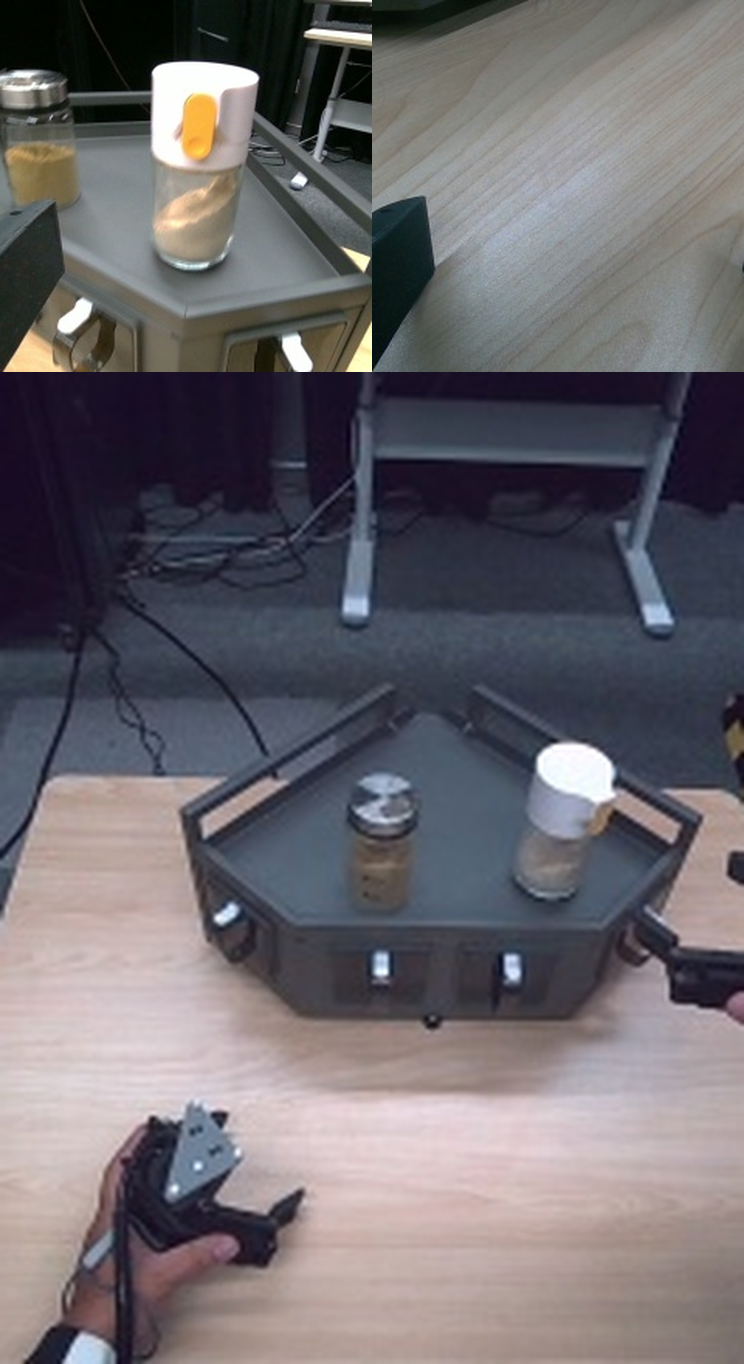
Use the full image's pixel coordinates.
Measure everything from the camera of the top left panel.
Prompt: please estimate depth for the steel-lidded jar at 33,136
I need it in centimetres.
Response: From where the picture was taken, the steel-lidded jar at 33,136 is about 25.0 cm away.

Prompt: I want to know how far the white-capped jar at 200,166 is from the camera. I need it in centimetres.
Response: From where the picture was taken, the white-capped jar at 200,166 is about 18.6 cm away.

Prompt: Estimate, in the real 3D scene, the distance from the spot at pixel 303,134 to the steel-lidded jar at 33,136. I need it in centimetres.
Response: The vector from the spot at pixel 303,134 to the steel-lidded jar at 33,136 has a length of 250.6 cm.

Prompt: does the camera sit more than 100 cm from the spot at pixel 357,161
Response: Yes

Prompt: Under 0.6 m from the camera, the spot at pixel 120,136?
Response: Yes

